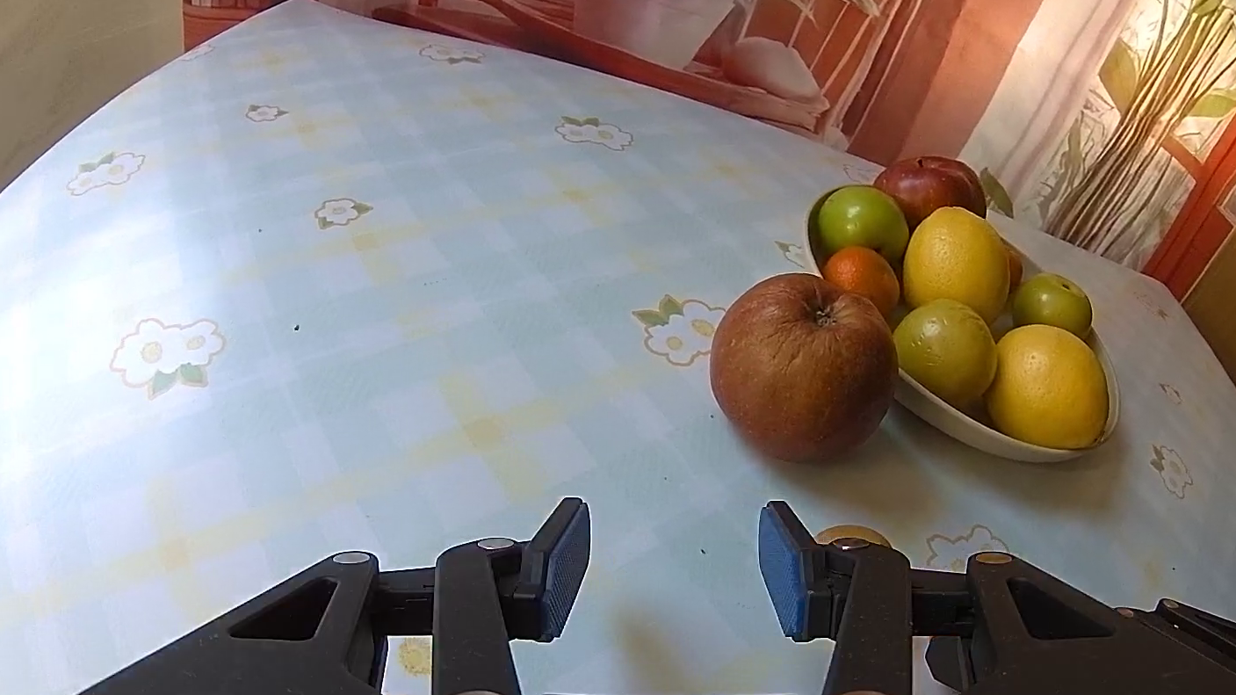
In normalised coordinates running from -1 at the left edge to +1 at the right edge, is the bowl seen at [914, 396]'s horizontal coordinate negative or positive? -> positive
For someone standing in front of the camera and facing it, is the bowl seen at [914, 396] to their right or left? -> left
